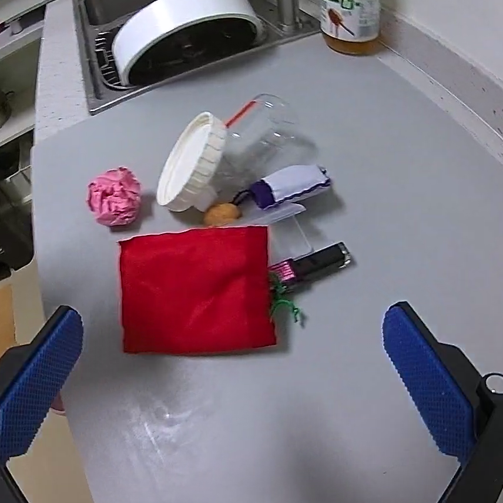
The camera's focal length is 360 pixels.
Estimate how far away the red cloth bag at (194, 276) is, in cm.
27.8
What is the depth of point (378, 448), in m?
0.202
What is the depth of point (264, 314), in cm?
24.7
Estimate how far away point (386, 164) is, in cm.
35.2
